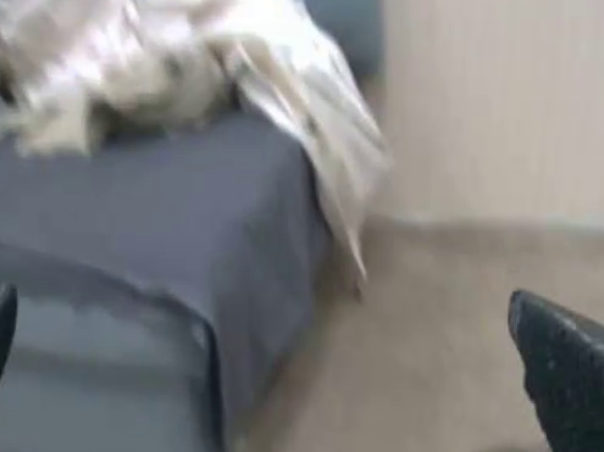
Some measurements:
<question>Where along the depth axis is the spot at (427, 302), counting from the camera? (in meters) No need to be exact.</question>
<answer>That's 1.09 m.</answer>
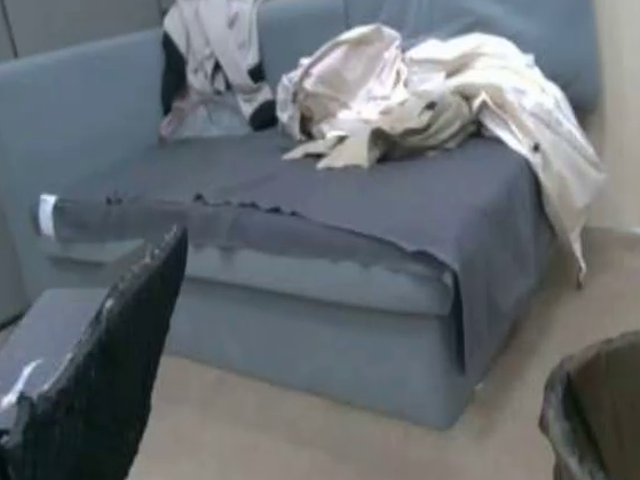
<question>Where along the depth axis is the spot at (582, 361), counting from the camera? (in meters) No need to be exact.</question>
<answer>That's 0.55 m.</answer>
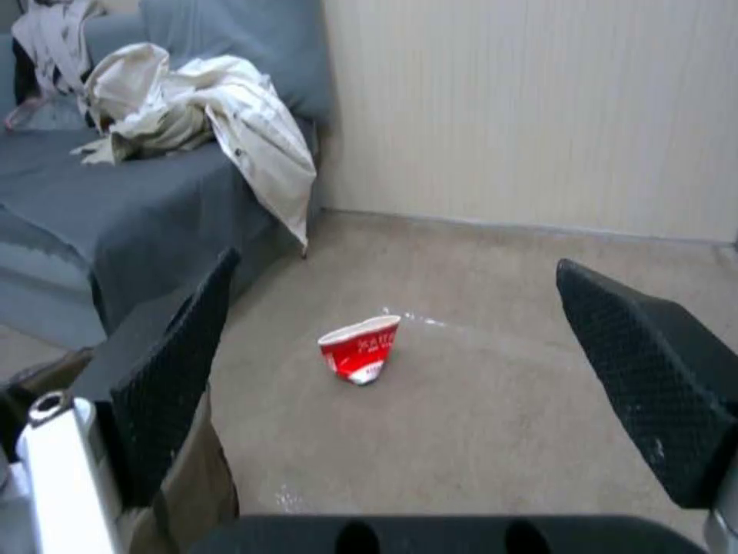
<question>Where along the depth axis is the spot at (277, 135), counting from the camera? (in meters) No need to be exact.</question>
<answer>That's 0.97 m.</answer>
